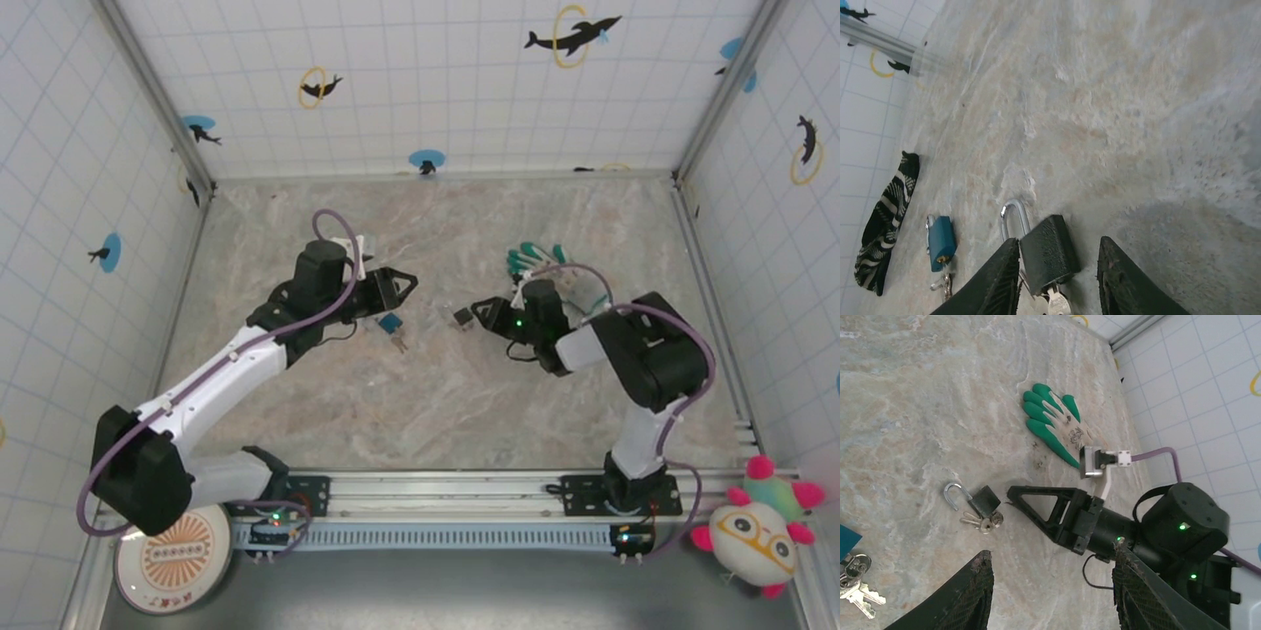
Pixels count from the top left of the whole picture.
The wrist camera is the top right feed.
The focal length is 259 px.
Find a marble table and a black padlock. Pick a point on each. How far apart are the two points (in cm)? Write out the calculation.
Marble table: pixel (1116, 117), depth: about 11.9 cm
Black padlock: pixel (1050, 252), depth: about 11.9 cm
Gap across the image: about 7.0 cm
Depth gap = 11.9 - 11.9 = 0.0 cm
Distance = sqrt(gap across the image^2 + depth gap^2) = sqrt(7.0^2 + 0.0^2) = 7.0 cm
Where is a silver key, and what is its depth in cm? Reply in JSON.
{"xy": [1053, 303], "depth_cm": 11.7}
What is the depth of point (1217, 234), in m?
0.080
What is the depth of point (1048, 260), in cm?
11.9
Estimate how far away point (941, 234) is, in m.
0.225
